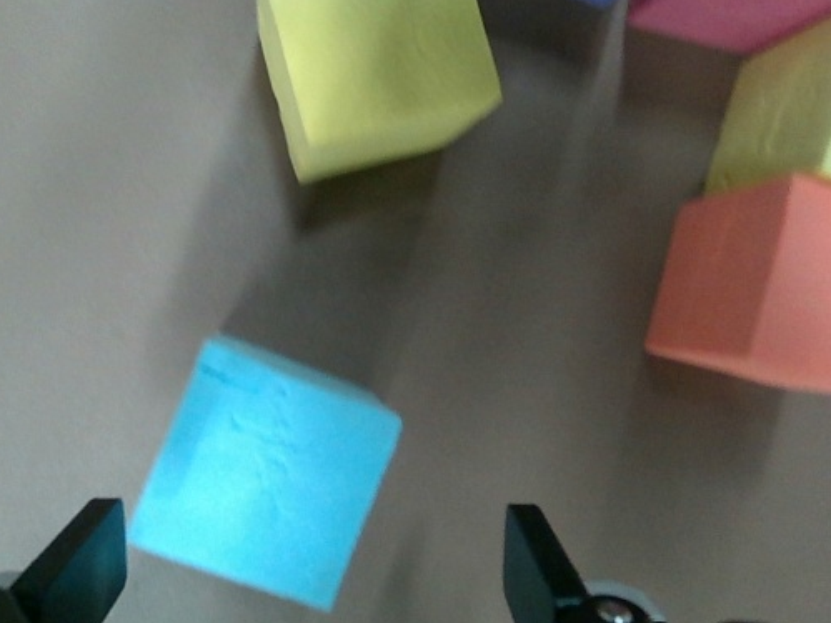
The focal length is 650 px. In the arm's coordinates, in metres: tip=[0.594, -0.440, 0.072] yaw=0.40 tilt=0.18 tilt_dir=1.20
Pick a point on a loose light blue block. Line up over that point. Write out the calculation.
Loose light blue block: at (267, 473)
Spot straight below the gripper: (311, 514)
Error right in the image: about -0.012 m
Error up in the image: about 0.013 m
Image right, in the arm's axes = (cos(yaw), sin(yaw)) = (cos(0.40), sin(0.40)) = (0.921, 0.389)
Image up, in the arm's axes = (-sin(yaw), cos(yaw)) = (-0.389, 0.921)
Move = error right * image right + error up * image up = -0.012 * (0.921, 0.389) + 0.013 * (-0.389, 0.921) = (-0.016, 0.007) m
Goal = tip + move = (0.594, -0.440) + (-0.016, 0.007) = (0.578, -0.433) m
Length of the move = sqrt((-0.016)^2 + 0.007^2) = 0.017 m
Lined up already (within 0.02 m)? 0.017 < 0.02, so yes
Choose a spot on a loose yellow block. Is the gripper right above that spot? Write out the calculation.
Loose yellow block: at (373, 39)
Spot straight below the gripper: (311, 514)
Error right in the image: about 0.018 m
Error up in the image: about 0.136 m
Image right, in the arm's axes = (cos(yaw), sin(yaw)) = (cos(0.40), sin(0.40)) = (0.921, 0.389)
Image up, in the arm's axes = (-sin(yaw), cos(yaw)) = (-0.389, 0.921)
Move = error right * image right + error up * image up = 0.018 * (0.921, 0.389) + 0.136 * (-0.389, 0.921) = (-0.036, 0.132) m
Goal = tip + move = (0.594, -0.440) + (-0.036, 0.132) = (0.558, -0.308) m
Length of the move = sqrt((-0.036)^2 + 0.132^2) = 0.137 m
Lined up (within 0.02 m)? 0.137 >= 0.02, so no
